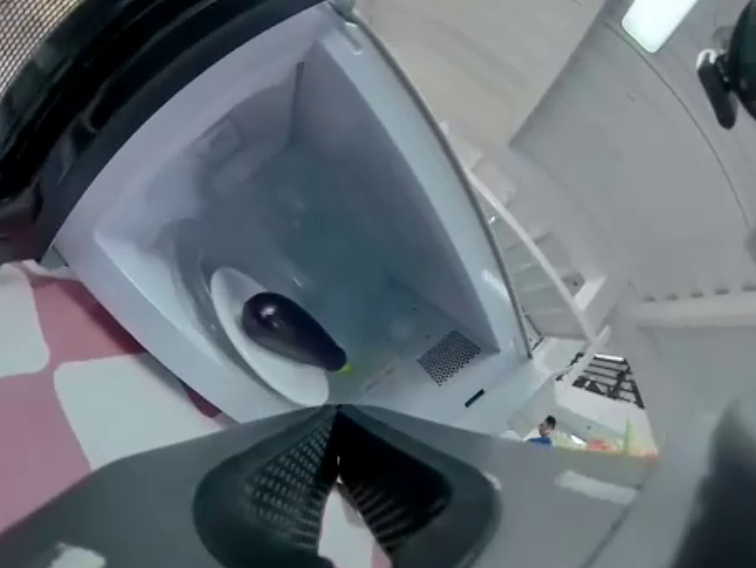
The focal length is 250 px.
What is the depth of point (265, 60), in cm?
10.6
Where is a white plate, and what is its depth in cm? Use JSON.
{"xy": [303, 385], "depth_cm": 20.1}
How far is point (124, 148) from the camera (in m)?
0.09
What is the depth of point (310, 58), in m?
0.12
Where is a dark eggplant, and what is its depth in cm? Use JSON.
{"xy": [273, 322], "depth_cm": 18.1}
